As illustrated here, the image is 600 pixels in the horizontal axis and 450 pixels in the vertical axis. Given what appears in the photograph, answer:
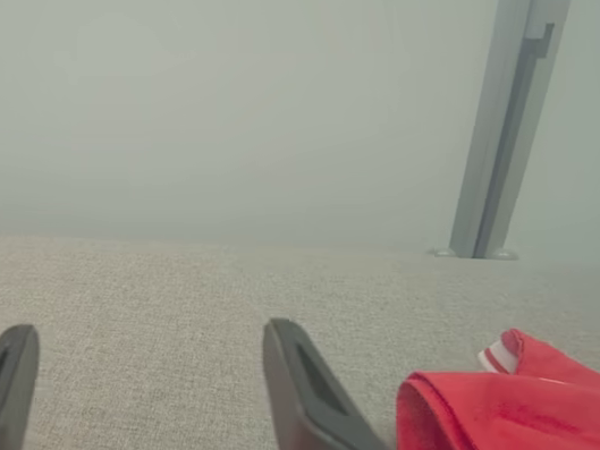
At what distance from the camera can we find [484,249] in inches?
31.41

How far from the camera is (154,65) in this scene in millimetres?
706

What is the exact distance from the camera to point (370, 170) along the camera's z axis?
0.76 metres

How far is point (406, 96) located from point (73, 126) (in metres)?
0.42

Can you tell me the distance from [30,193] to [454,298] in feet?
2.02

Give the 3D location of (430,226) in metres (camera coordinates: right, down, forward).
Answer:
(0.159, 0.004, 0.787)

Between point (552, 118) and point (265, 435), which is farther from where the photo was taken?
point (552, 118)

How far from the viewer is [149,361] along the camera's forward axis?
296mm

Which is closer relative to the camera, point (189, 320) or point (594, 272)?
point (189, 320)

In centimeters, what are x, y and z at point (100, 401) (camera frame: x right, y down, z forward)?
(-9.8, 8.9, 26.1)

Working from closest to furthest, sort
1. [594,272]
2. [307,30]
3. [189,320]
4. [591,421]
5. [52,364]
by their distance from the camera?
[591,421]
[52,364]
[189,320]
[594,272]
[307,30]

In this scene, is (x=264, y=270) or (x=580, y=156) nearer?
(x=264, y=270)

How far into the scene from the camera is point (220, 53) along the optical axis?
2.311 ft

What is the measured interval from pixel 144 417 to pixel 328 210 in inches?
21.49

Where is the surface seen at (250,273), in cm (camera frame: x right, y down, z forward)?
(-3.6, 3.5, 41.6)

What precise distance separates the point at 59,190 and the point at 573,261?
0.68m

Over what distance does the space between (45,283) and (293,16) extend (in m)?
0.46

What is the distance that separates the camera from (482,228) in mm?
790

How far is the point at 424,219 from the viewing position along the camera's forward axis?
78.3cm

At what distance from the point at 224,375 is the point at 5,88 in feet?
2.01

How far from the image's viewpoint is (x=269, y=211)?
778 millimetres

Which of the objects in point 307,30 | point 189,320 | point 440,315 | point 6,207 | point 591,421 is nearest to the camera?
point 591,421

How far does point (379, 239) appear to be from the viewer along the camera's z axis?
781 millimetres
